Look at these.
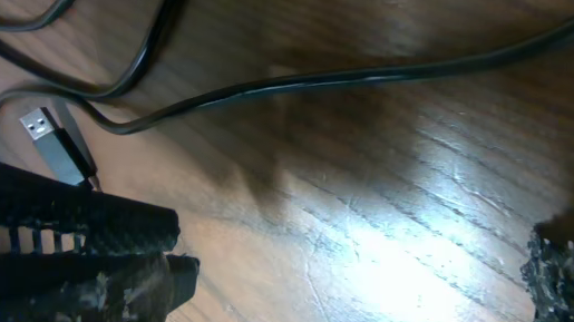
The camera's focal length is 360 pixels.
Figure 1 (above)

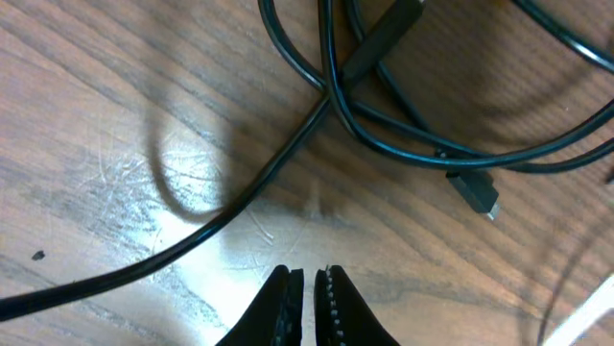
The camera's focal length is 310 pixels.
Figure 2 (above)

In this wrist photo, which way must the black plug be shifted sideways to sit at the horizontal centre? left
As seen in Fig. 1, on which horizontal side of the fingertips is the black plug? left
